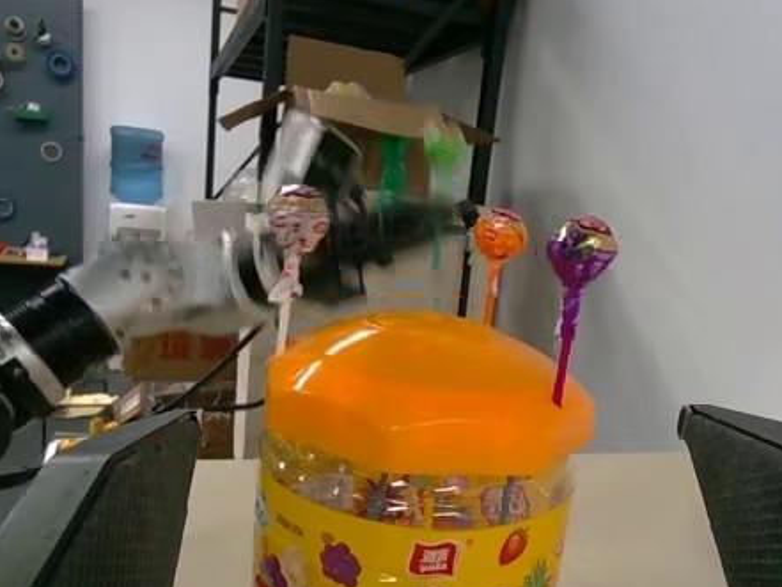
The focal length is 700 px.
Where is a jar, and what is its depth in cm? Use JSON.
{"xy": [414, 511], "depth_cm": 26.7}
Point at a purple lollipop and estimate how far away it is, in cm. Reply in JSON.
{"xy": [584, 249], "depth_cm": 26.7}
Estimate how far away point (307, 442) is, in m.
0.277
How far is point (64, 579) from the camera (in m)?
0.062
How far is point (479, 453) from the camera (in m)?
0.266
